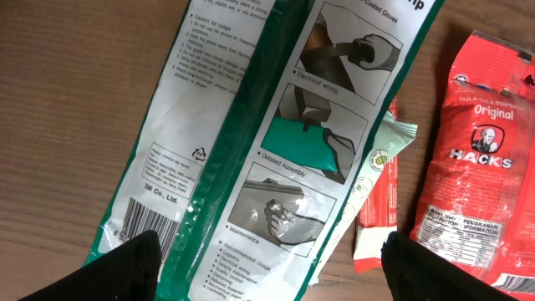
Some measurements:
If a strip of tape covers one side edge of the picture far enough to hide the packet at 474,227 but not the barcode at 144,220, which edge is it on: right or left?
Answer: Right.
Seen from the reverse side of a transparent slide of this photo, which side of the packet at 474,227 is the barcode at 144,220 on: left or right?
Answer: Right.
